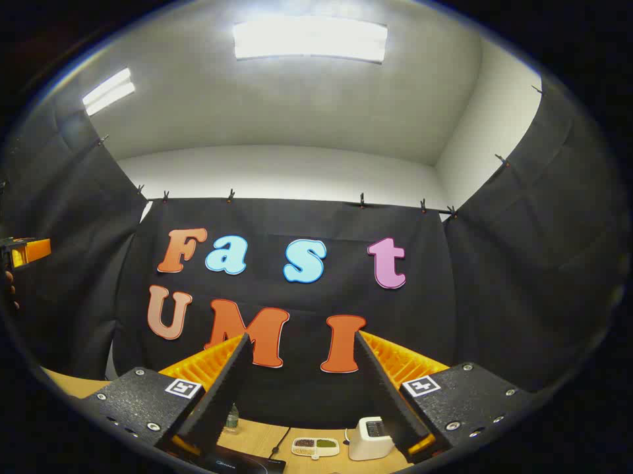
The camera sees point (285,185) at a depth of 2044 millimetres.
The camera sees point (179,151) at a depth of 2348 millimetres.
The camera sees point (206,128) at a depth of 2069 millimetres.
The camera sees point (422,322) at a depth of 779 millimetres.
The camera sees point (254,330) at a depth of 775 millimetres.
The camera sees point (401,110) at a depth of 1729 millimetres.
